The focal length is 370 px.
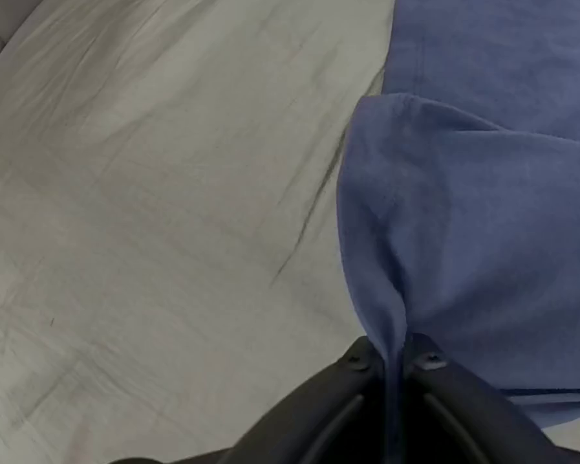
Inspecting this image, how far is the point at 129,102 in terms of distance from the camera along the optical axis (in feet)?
0.677

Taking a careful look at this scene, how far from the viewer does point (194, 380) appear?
0.470 ft

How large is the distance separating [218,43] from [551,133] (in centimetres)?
19.7

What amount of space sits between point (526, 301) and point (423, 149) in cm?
7.8

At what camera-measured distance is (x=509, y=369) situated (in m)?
0.117

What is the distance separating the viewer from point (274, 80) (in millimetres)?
186

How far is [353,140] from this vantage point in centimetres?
16.1

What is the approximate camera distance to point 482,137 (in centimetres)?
14.1

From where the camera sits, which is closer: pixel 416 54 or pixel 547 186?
pixel 547 186

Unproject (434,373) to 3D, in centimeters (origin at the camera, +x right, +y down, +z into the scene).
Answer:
(3.3, 3.5, 8.0)

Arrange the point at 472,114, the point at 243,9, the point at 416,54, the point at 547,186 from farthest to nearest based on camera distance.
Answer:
1. the point at 243,9
2. the point at 416,54
3. the point at 472,114
4. the point at 547,186

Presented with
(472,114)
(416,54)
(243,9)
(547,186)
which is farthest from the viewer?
(243,9)

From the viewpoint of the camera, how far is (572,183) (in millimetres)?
121

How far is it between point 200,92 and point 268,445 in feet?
0.593

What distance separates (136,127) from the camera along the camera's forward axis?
7.75 inches

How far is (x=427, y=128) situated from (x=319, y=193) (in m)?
0.057

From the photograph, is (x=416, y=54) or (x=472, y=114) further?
(x=416, y=54)

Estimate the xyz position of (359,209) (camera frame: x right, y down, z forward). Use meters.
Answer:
(0.028, -0.009, 0.148)

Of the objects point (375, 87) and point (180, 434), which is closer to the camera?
point (180, 434)

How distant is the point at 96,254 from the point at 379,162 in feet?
0.476

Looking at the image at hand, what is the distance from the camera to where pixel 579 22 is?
155mm

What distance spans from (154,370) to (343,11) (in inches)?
8.51

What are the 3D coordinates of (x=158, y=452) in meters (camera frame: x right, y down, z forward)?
(-0.060, 0.092, 0.136)
